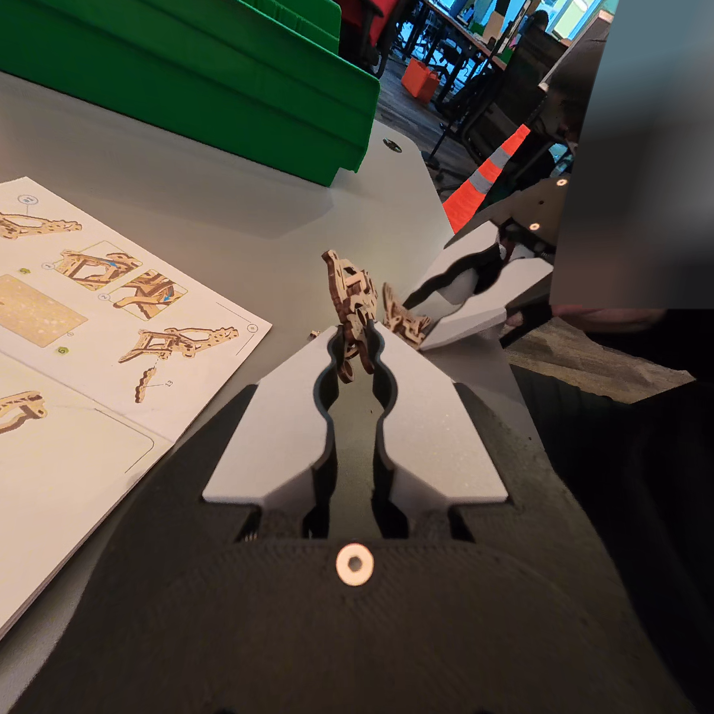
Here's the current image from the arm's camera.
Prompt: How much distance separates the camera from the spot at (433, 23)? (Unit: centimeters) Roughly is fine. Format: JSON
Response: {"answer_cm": 426}

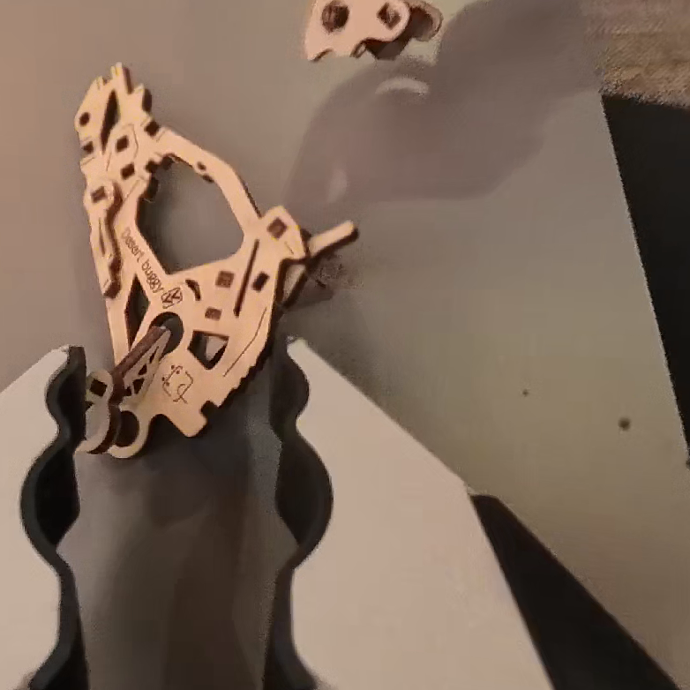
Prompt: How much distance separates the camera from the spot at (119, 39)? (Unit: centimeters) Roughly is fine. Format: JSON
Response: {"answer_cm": 19}

